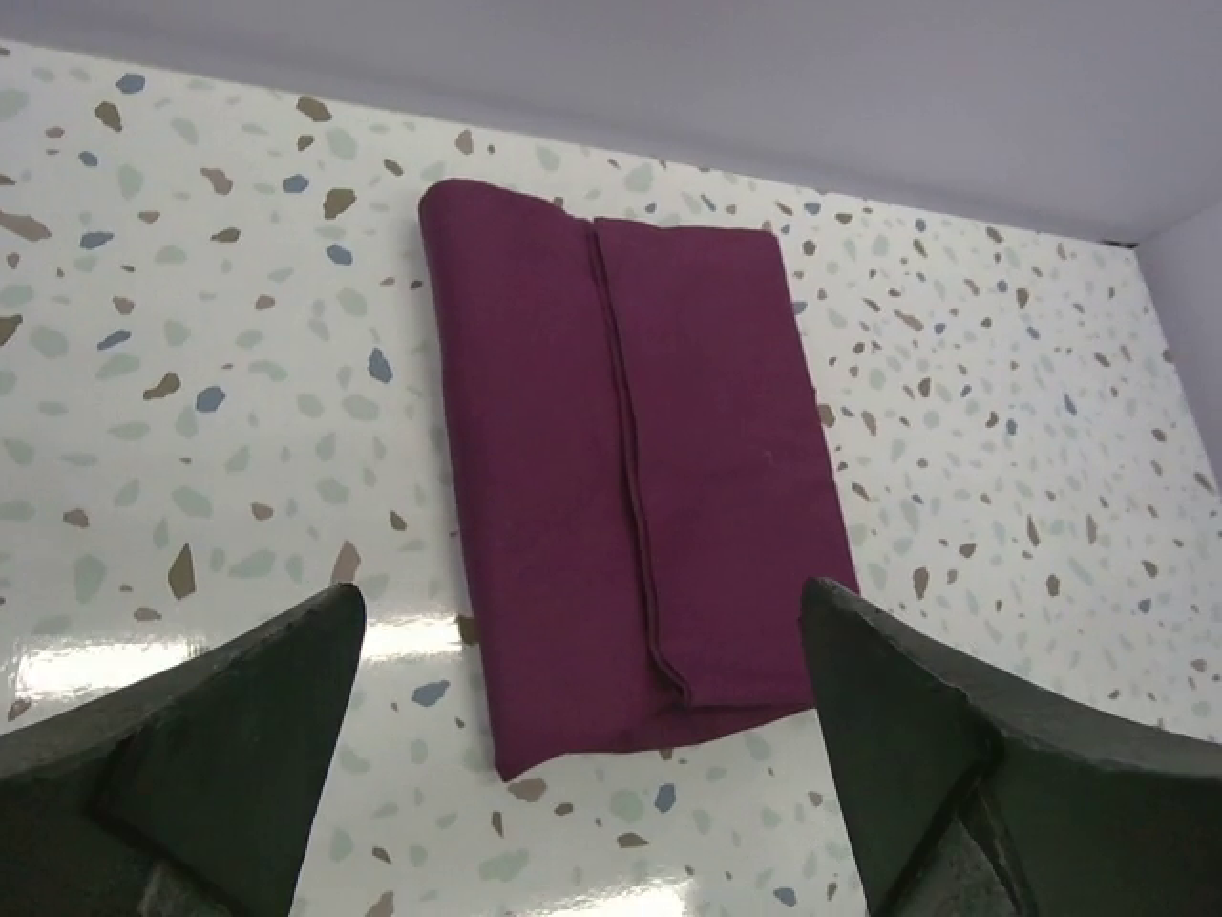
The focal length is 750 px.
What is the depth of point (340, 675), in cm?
13.4
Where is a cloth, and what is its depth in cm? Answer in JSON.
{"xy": [646, 488], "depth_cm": 42.7}
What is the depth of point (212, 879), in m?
0.091
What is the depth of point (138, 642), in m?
0.340
